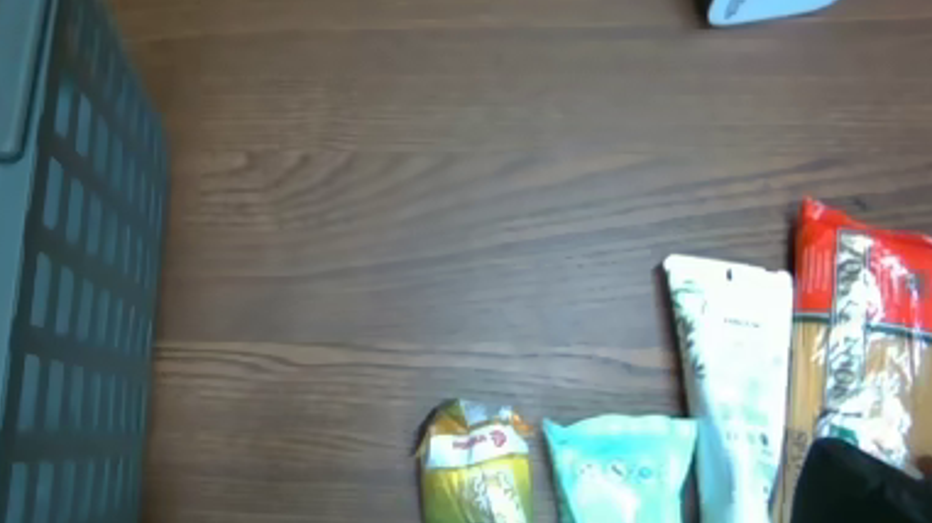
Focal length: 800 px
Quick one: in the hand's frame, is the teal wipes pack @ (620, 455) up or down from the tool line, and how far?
Go 9.4 in down.
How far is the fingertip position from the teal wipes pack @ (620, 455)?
I estimate 14.8 in.
